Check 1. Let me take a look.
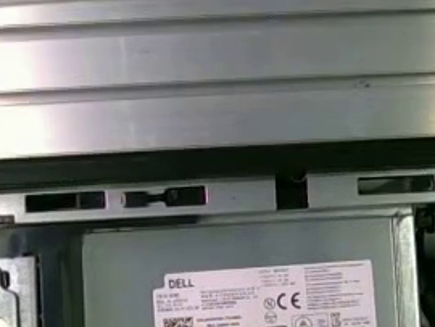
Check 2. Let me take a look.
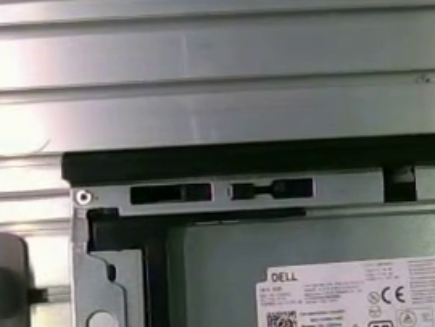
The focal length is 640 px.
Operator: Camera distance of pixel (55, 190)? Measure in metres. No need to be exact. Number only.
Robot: 0.38
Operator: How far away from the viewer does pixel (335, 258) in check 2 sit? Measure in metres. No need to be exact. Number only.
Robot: 0.22
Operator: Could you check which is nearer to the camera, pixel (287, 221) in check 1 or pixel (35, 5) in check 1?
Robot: pixel (287, 221) in check 1
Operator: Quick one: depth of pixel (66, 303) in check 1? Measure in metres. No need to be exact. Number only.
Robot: 0.21
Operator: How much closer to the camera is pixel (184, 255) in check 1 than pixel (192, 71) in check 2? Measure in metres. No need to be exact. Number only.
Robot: 0.17
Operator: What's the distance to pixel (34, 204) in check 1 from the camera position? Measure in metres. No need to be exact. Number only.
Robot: 0.21
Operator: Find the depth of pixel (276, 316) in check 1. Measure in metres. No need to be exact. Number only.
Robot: 0.22
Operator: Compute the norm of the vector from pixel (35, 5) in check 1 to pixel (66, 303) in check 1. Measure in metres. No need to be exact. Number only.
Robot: 0.24
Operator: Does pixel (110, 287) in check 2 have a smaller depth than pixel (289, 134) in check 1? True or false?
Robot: True
